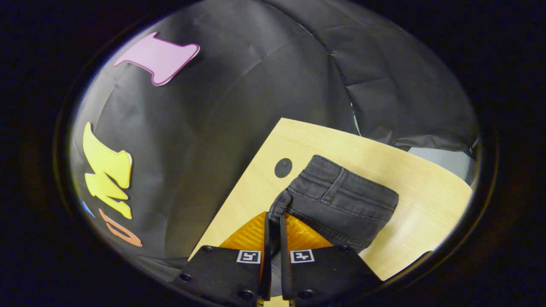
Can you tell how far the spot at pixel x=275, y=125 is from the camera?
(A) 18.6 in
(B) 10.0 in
A
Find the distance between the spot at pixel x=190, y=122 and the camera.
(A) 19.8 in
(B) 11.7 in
B
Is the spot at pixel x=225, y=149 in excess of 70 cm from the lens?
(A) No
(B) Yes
A
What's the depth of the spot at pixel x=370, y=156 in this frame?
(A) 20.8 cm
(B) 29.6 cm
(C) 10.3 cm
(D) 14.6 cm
A
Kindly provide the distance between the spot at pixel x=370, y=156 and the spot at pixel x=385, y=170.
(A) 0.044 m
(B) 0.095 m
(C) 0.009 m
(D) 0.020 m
A
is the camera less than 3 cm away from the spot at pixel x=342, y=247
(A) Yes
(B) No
B
